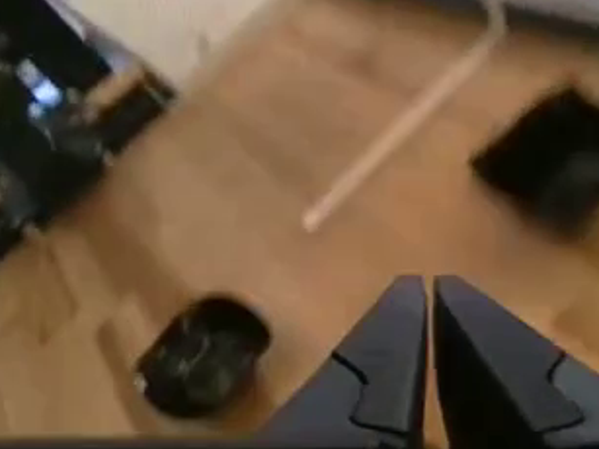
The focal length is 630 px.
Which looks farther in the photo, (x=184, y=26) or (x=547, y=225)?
(x=184, y=26)

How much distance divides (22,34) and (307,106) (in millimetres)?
684

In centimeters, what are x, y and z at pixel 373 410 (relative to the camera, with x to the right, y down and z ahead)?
(0.7, 1.8, 6.2)

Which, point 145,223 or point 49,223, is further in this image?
point 49,223

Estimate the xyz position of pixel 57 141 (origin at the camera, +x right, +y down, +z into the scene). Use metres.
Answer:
(-0.253, -0.089, 0.696)

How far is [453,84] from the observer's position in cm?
47.6

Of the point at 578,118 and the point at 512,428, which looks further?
the point at 578,118

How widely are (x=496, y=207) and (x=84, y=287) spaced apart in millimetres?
374

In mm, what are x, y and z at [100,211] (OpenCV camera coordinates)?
(-195, -14, 653)

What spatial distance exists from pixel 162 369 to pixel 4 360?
222 mm

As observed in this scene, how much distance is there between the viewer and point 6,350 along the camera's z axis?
1.942 ft

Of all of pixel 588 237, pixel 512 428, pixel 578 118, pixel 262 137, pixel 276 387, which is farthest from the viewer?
pixel 262 137

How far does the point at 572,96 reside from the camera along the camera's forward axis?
0.366m

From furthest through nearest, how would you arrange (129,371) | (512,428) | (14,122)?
(14,122), (129,371), (512,428)

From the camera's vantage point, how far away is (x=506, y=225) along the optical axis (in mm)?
376

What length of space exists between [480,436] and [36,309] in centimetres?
59.4

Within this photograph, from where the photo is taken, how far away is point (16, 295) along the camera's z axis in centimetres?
64.0

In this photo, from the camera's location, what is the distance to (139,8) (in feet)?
1.565

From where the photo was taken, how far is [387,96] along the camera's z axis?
0.514m

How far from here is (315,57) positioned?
2.002ft

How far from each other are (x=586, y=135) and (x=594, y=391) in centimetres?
34.8

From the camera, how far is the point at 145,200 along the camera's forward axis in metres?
0.620

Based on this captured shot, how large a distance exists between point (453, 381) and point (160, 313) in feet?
1.457
